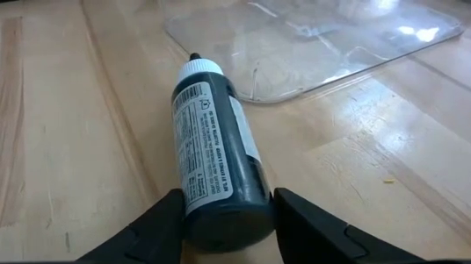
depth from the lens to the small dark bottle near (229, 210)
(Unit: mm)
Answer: Approx. 93 mm
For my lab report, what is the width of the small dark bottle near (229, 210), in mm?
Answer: Approx. 32 mm
